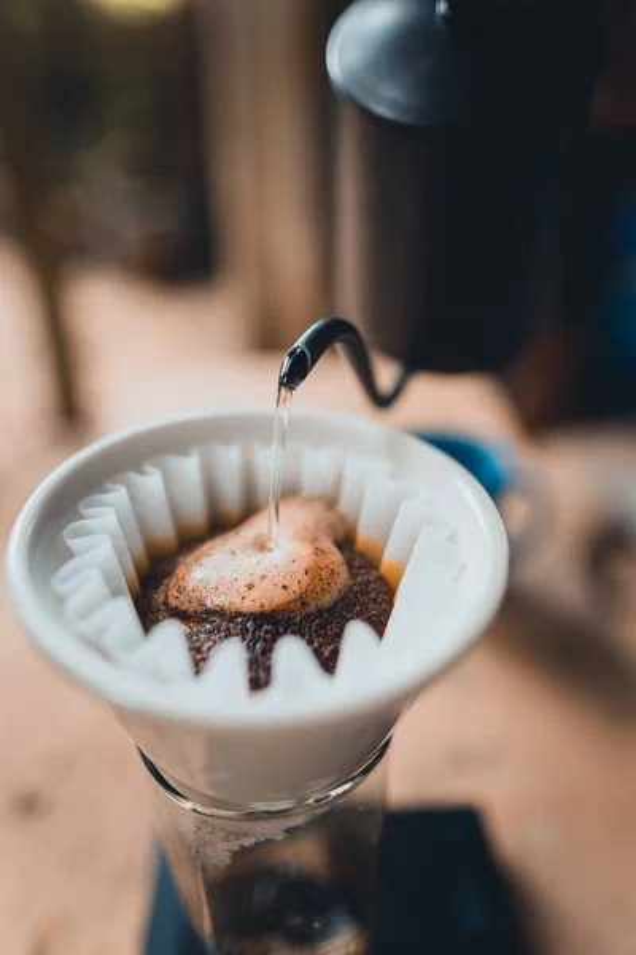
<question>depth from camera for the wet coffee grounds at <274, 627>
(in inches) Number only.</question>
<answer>13.3</answer>
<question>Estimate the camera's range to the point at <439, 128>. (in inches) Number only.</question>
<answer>13.7</answer>
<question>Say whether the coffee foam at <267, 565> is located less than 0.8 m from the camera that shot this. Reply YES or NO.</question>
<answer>YES</answer>
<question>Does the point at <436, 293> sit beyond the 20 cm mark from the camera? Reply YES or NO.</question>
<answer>YES</answer>
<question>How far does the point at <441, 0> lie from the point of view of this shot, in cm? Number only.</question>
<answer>35.2</answer>
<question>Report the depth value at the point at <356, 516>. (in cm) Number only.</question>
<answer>38.2</answer>
